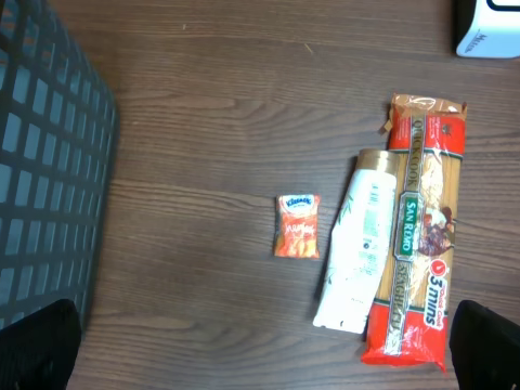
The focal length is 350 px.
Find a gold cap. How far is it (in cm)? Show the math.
Pixel: (378, 160)
Endpoints: (359, 157), (398, 164)
Span in the image = sqrt((398 - 359)^2 + (164 - 157)^2) = 40 px
Actual span ≈ 4.6 cm
Distance = focal length * actual span / span in the image = 350 * 4.6 / 40 = 40.2 cm
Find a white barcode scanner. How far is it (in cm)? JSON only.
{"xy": [503, 26], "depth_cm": 39.9}
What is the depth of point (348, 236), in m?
0.41
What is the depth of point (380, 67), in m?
0.46
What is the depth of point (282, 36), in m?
0.47
